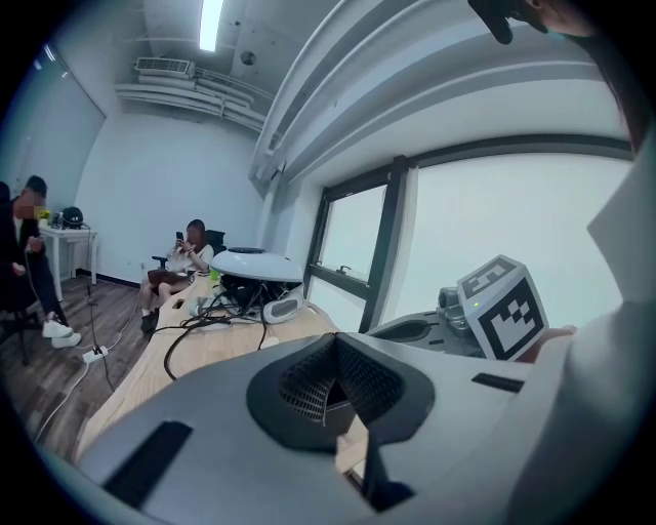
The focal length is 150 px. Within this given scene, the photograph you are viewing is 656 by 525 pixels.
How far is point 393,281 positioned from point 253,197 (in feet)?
7.531

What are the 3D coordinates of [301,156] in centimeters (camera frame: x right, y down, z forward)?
(-29.2, -109.3, 142.1)

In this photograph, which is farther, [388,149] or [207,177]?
[207,177]

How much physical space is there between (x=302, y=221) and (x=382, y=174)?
34.85 inches

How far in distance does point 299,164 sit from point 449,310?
1.906m

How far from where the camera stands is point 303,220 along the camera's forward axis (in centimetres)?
155.4

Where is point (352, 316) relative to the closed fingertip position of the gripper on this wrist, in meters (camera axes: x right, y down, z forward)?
(0.157, 0.358, 1.001)

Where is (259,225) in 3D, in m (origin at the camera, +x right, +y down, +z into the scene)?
(-0.921, -0.477, 1.908)

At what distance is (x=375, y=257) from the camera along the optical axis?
92.3cm

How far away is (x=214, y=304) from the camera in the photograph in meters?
0.560

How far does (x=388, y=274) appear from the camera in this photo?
2.877ft

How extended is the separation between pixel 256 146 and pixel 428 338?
1.903 metres

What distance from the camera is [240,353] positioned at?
0.377 meters

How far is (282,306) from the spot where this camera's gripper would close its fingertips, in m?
0.580

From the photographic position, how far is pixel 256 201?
7.215 ft

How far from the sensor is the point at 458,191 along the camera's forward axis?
0.646 meters

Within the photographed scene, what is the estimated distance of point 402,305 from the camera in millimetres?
844

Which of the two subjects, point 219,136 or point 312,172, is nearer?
point 312,172

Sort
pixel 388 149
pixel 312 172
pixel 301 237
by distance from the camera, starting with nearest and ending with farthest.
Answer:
pixel 388 149
pixel 312 172
pixel 301 237

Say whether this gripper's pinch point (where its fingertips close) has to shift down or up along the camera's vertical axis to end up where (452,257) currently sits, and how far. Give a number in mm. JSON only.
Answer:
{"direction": "up", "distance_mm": 70}

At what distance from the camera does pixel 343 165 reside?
1115 millimetres

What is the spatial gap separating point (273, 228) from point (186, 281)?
4.426 ft

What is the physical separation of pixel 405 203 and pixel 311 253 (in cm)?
104.9

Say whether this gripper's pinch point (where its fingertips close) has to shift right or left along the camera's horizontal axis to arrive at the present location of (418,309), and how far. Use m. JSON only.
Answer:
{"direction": "right", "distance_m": 0.480}

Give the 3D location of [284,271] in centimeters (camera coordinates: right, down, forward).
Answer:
(-20.2, 4.4, 67.1)

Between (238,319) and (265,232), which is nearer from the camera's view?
(238,319)

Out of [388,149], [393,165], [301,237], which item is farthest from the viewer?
[301,237]
